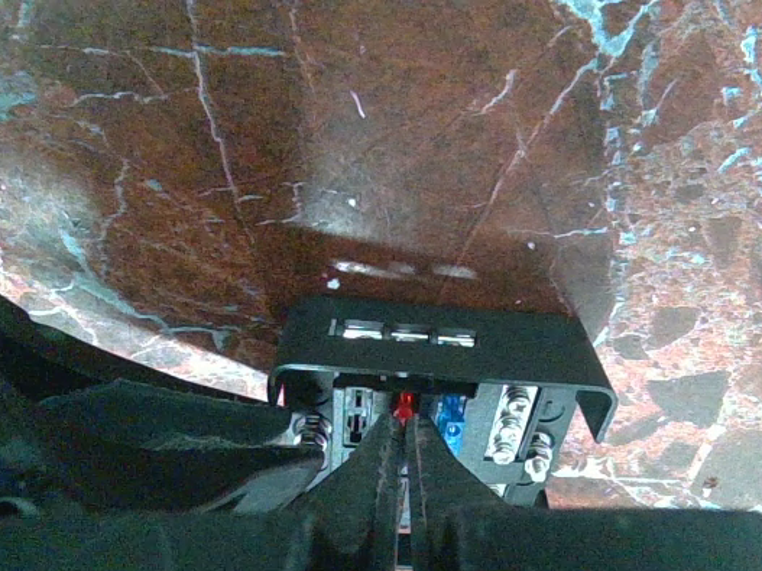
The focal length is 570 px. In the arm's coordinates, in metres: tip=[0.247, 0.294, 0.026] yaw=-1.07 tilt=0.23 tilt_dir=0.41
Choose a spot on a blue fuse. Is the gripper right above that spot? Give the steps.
Blue fuse: at (451, 418)
Spot straight below the gripper: (388, 350)
Offset right in the picture ≈ 0.017 m
Offset up in the picture ≈ -0.002 m
Picture right, in the arm's axes = (cos(yaw), sin(yaw)) = (cos(-1.07), sin(-1.07)) = (0.480, -0.877)
Picture up, in the arm's axes = (-sin(yaw), cos(yaw)) = (0.877, 0.480)
Move = offset right × picture right + offset up × picture up = 0.017 × (0.480, -0.877) + (-0.002) × (0.877, 0.480) = (0.006, -0.016) m
New position = tip + move = (0.247, 0.294) + (0.006, -0.016) = (0.253, 0.278) m
Length of the move = √(0.006² + (-0.016)²) = 0.017 m
Lined up (within 0.02 m)? 0.017 < 0.02, so yes
